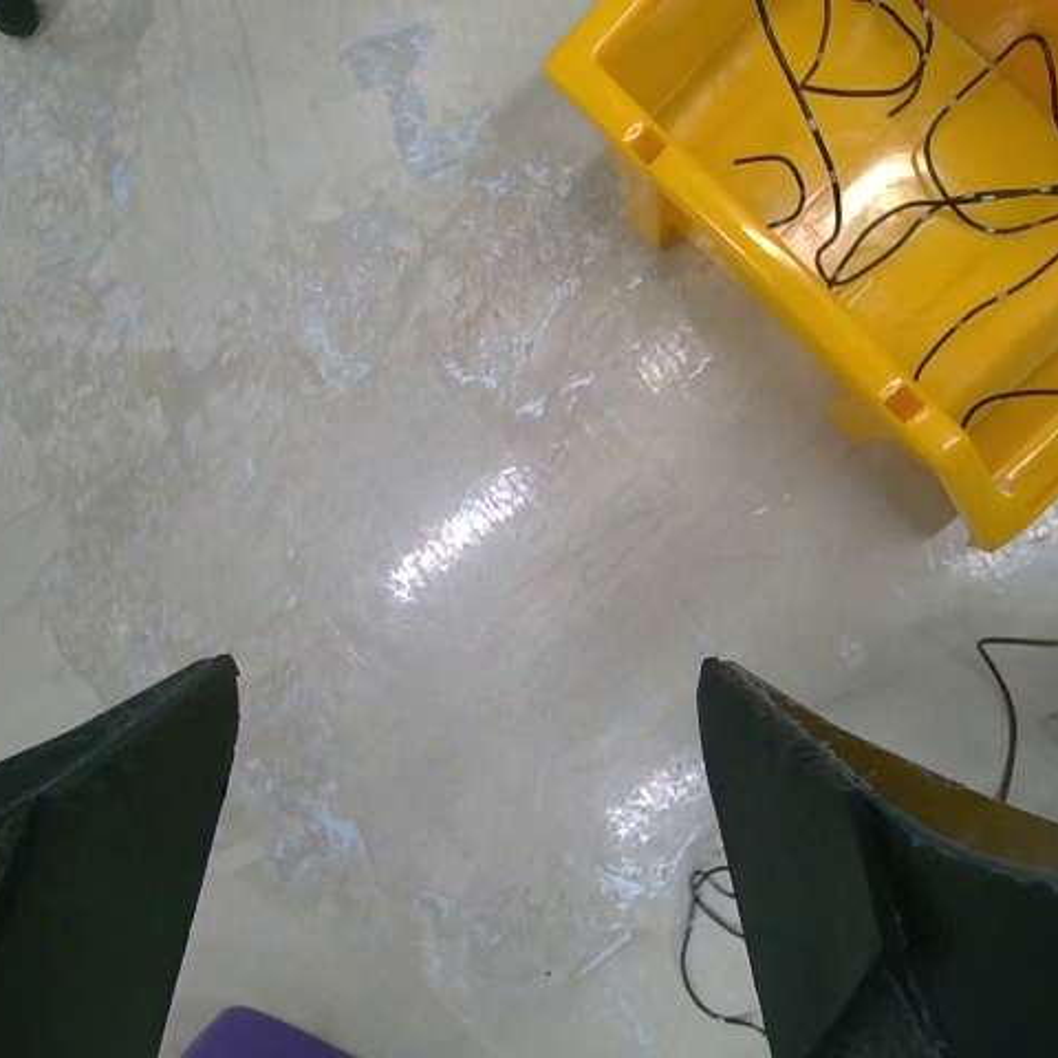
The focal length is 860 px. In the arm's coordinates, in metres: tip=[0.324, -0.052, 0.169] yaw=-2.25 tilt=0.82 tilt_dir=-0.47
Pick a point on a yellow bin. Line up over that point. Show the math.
Yellow bin: at (995, 298)
Going straight down, the gripper lands at: (580, 588)
Offset right in the picture ≈ 0.131 m
Offset up in the picture ≈ 0.094 m
Picture right, in the arm's axes = (cos(yaw), sin(yaw)) = (cos(-2.25), sin(-2.25)) = (-0.628, -0.778)
Picture up, in the arm's axes = (-sin(yaw), cos(yaw)) = (0.778, -0.628)
Move = offset right × picture right + offset up × picture up = 0.131 × (-0.628, -0.778) + 0.094 × (0.778, -0.628) = (-0.009, -0.161) m
New position = tip + move = (0.324, -0.052) + (-0.009, -0.161) = (0.315, -0.213) m
Length of the move = √((-0.009)² + (-0.161)²) = 0.161 m
Lined up to begin with (within 0.02 m)? 0.161 ≥ 0.02, so no
